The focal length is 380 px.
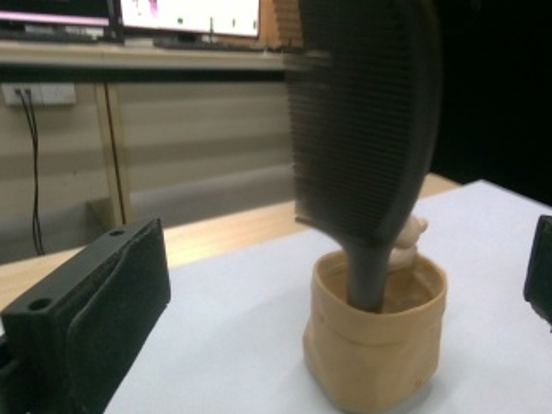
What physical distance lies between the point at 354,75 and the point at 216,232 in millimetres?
329

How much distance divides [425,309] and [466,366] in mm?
101

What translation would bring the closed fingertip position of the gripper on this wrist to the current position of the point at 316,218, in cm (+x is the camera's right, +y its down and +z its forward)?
(-0.2, -0.3, 4.6)

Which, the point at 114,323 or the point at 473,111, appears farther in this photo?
the point at 473,111

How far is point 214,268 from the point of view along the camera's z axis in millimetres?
332

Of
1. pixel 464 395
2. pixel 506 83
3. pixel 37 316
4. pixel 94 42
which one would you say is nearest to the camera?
pixel 37 316

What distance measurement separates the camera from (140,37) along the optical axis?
59.56 inches

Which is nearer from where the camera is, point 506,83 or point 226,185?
point 506,83

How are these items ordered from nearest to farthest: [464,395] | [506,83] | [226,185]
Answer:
[464,395], [506,83], [226,185]

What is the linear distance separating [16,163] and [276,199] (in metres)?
1.126

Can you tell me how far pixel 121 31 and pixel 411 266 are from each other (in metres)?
1.587

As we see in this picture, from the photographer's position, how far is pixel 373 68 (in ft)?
0.378

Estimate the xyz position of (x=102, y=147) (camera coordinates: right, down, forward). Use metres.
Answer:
(-0.574, -0.199, 1.302)

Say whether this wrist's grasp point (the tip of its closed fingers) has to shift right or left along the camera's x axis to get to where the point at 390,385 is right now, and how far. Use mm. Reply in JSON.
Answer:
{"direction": "right", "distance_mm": 42}

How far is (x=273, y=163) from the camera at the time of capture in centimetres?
171.9

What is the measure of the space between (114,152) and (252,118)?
54.2cm

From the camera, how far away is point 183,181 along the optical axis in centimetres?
153.5

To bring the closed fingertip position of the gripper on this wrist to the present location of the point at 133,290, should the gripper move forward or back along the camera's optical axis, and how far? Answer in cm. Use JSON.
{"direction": "back", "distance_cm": 3.3}

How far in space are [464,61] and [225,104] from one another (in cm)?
86.4

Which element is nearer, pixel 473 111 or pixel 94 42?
pixel 473 111

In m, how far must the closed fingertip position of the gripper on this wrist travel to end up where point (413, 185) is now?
0.037

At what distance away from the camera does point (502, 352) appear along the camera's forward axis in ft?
0.835

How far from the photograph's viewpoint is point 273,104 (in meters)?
1.584

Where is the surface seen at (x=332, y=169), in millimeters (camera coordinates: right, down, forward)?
(22, -14, 142)

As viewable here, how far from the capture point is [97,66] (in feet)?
2.819

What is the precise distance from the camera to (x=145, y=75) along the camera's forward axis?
0.926 m

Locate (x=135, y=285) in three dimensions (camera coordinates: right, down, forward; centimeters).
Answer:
(-2.9, 1.6, 8.0)
